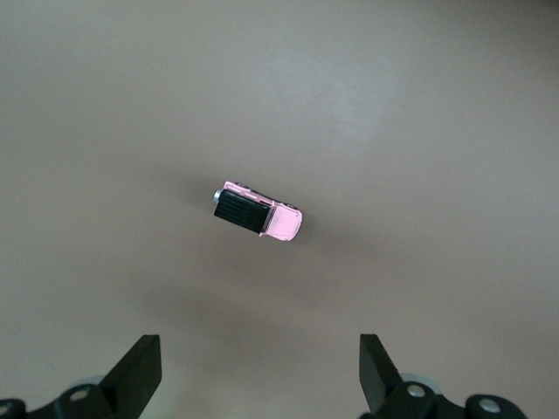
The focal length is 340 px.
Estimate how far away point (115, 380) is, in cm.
11.5
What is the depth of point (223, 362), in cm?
58.2
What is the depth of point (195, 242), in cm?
54.1
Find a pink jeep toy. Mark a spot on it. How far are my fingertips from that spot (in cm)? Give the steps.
Where the fingertips would meet: pixel (260, 341), depth ≈ 16.4 cm
Pink jeep toy: pixel (251, 209), depth ≈ 46.8 cm
Ahead = object depth - fingertip depth = 46.8 - 16.4 = 30.4 cm
Right of the fingertips ≈ -3.3 cm
Down from the fingertips ≈ -6.7 cm
Distance = √(ahead² + right² + down²) = √(30.4² + (-3.3)² + (-6.7)²) = 31.3 cm
